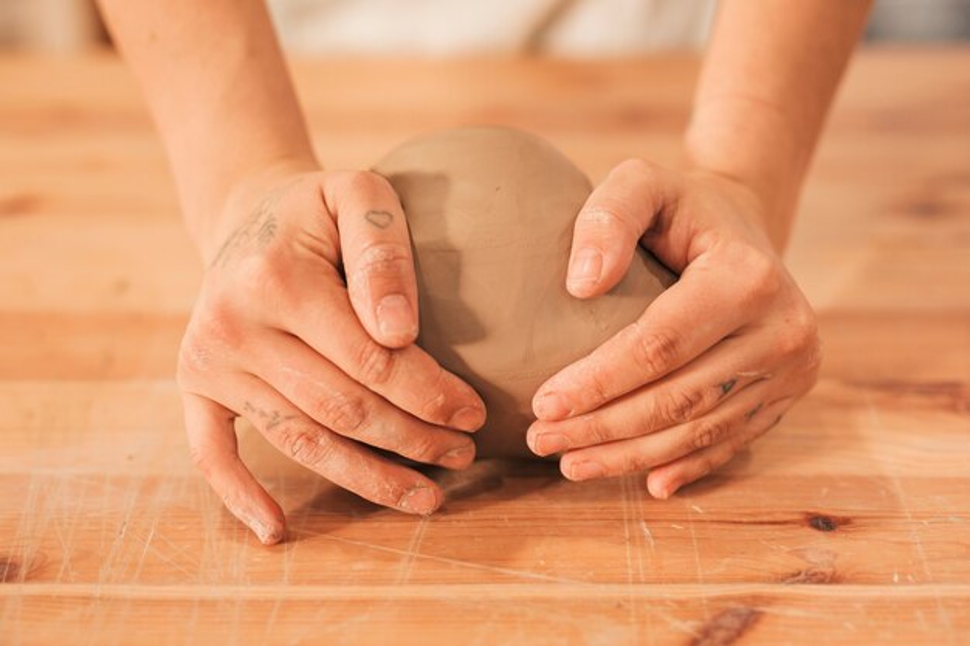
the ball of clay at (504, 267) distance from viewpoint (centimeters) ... 58.8
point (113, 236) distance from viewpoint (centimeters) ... 80.7
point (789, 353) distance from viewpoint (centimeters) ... 59.9
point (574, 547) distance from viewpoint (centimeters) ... 58.4
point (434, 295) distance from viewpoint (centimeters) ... 58.6
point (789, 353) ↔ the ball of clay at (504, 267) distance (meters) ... 0.114
